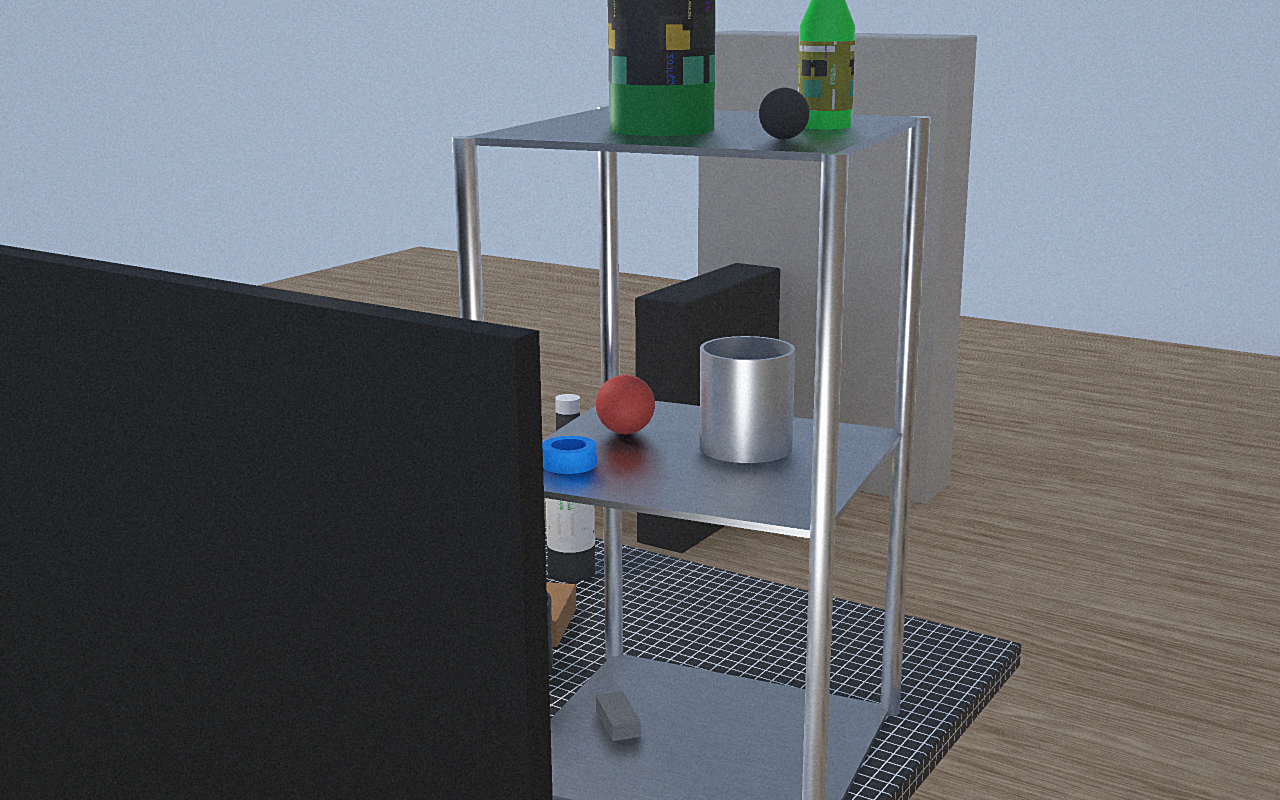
From the viewpoint of this shot, is the surface at (794, 497) under 2.3m away? Reply YES or NO.
YES.
The block at (618, 716) closer than 2m to the lens? Reply YES or NO.
YES.
Compare the depth of the surface at (589, 463) and the surface at (1002, 705); which is closer to the camera?
surface at (589, 463)
Who's farther from the camera here, the mug at (746, 399) or the surface at (950, 526)?
surface at (950, 526)
which is deeper the ball at (784, 113) or the surface at (550, 590)
surface at (550, 590)
which is nearer, the surface at (809, 625) or the surface at (753, 776)
surface at (809, 625)
